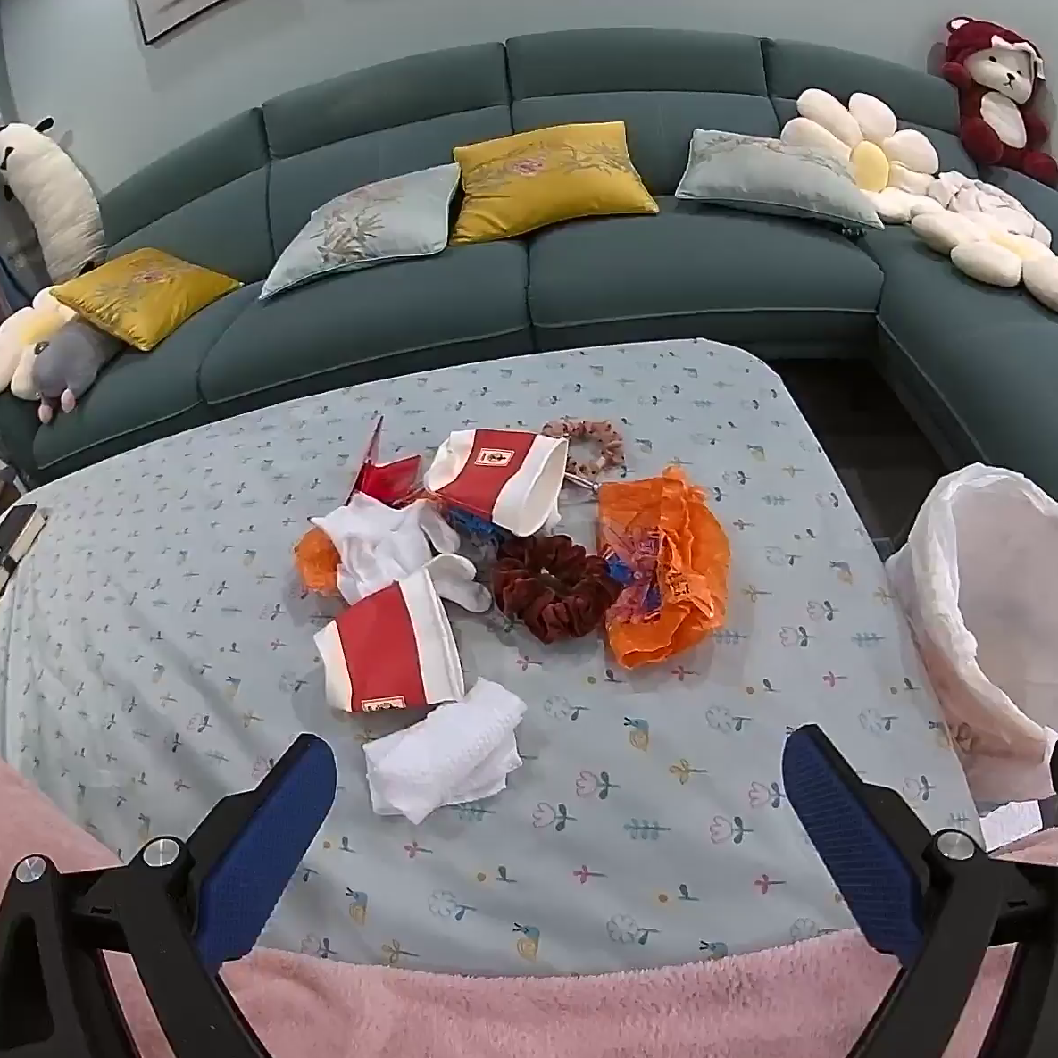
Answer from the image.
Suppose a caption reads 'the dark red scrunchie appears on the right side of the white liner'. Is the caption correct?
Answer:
no
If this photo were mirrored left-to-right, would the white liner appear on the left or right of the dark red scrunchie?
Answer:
left
